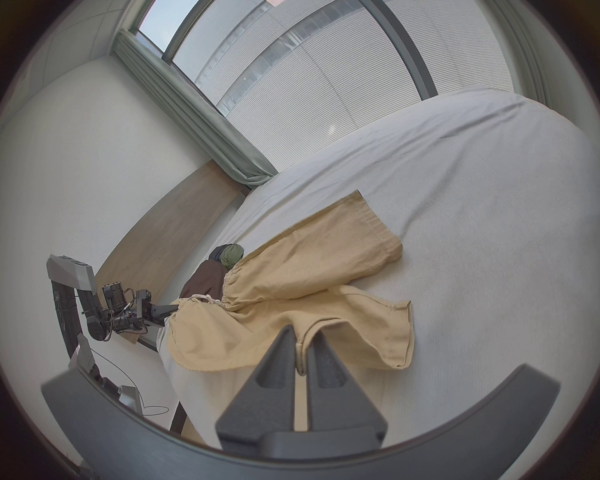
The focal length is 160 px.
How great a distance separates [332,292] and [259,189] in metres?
1.225

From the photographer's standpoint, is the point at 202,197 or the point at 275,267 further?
the point at 202,197

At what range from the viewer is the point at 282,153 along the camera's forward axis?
126.1 centimetres

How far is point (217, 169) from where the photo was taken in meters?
1.262

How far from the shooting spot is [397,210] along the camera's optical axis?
277 millimetres

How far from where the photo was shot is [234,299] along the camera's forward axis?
0.401 m

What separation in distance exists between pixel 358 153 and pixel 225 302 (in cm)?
70.5

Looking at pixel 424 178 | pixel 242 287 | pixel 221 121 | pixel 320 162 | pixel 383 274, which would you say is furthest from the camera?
pixel 221 121

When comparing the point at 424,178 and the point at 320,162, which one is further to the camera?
the point at 320,162

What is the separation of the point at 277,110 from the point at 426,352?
1.441 metres

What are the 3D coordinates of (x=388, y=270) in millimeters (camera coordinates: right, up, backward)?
(131, -45, -217)

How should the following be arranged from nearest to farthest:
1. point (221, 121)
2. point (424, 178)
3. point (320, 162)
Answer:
point (424, 178)
point (320, 162)
point (221, 121)

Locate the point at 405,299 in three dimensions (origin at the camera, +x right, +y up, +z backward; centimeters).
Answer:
(13.6, -7.6, -17.7)

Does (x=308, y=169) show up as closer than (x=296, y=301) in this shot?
No

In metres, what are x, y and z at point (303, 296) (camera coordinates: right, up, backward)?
(0.007, -0.098, -0.277)

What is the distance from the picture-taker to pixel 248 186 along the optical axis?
4.850 feet

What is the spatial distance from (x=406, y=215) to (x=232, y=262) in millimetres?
561

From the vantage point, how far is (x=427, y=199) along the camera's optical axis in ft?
0.800

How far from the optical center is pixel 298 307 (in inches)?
10.90

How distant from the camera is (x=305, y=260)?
331mm

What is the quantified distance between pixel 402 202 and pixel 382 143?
1.285 ft

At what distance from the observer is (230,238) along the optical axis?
0.841 metres

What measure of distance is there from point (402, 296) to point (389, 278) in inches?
1.29
